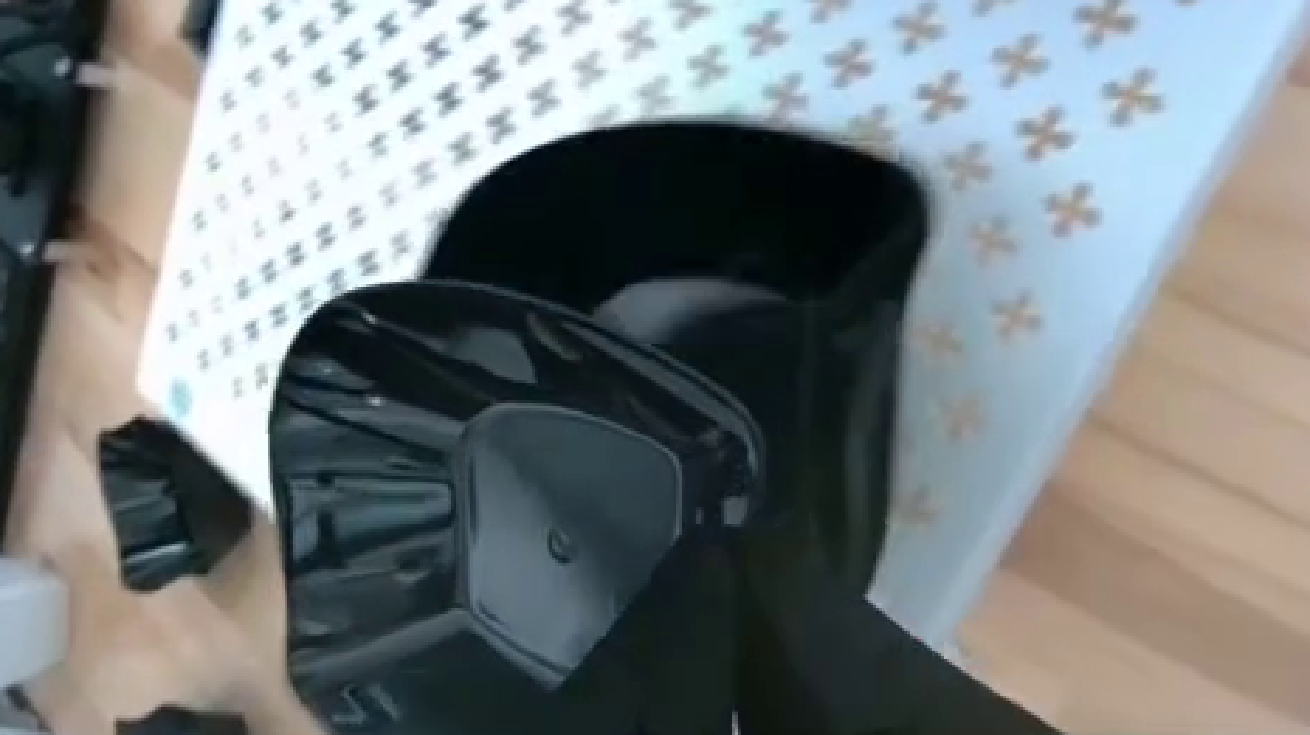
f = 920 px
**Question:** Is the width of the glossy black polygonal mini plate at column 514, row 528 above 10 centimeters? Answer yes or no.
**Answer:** No.

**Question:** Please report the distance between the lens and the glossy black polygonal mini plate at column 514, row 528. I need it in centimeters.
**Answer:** About 11.9 centimeters from the camera.

